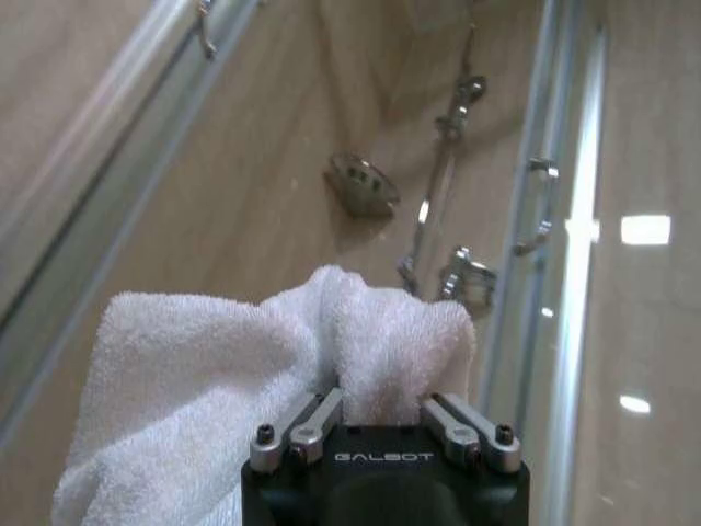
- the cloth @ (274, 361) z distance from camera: 19.2 cm
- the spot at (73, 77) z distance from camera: 72.8 cm
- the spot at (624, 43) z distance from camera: 99.6 cm
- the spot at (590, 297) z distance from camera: 81.5 cm
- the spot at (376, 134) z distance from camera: 144.5 cm
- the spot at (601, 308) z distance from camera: 80.6 cm
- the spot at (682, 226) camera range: 77.7 cm
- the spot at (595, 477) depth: 70.8 cm
